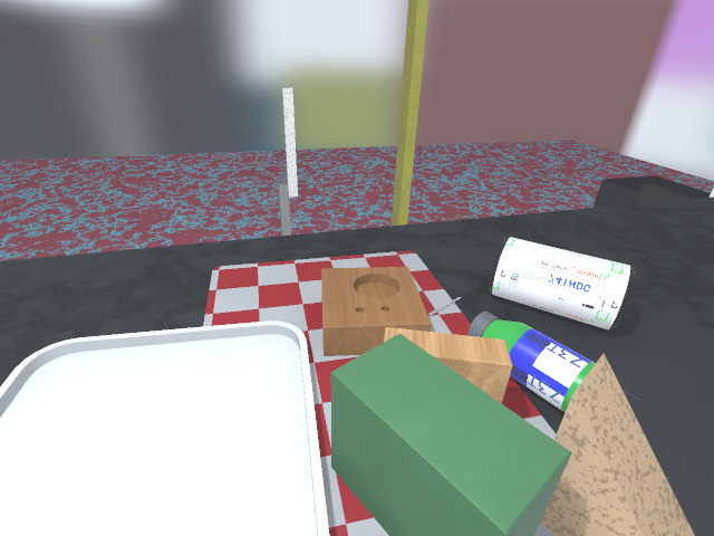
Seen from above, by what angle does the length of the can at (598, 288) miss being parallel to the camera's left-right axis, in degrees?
31 deg
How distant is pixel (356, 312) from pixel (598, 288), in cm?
22.6 cm
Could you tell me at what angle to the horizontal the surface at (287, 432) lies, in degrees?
0 deg
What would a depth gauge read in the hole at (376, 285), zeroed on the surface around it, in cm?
1.1 cm
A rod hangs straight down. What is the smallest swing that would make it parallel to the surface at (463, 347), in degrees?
90 deg
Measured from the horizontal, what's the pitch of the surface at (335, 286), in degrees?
0 deg
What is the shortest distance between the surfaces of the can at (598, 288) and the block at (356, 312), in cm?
8.3 cm
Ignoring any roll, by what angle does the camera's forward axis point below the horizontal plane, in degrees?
30 deg
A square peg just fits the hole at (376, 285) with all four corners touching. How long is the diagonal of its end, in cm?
4.7 cm
